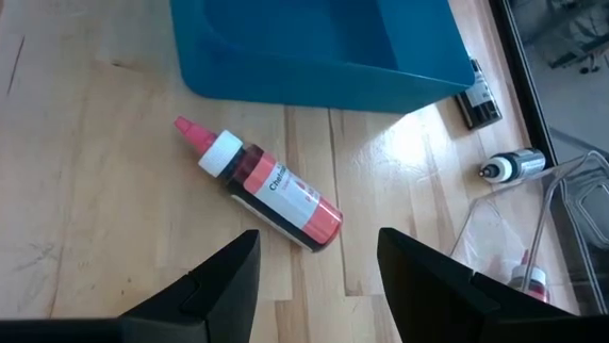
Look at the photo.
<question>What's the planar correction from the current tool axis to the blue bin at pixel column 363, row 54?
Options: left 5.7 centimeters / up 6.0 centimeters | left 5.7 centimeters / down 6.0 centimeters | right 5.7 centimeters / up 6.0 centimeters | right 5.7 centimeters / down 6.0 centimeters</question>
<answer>right 5.7 centimeters / up 6.0 centimeters</answer>
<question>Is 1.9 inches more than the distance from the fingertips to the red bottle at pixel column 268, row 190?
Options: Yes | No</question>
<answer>No</answer>
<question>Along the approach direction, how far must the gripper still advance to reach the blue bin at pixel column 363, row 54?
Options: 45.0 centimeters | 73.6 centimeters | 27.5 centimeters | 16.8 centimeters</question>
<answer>27.5 centimeters</answer>
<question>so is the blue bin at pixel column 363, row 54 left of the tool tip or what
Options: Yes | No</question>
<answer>No</answer>
